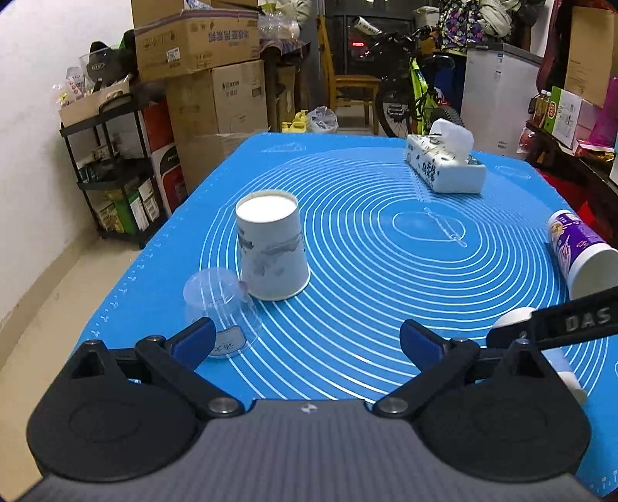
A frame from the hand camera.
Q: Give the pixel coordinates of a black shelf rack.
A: (112, 173)
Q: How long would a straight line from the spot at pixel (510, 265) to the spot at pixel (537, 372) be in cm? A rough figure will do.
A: 26 centimeters.
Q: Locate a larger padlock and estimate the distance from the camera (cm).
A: No larger padlock in view.
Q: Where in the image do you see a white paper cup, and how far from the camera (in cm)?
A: (270, 247), 22 centimeters
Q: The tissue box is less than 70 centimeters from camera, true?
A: Yes.
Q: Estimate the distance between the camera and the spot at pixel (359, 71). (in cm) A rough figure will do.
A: 255 centimeters.
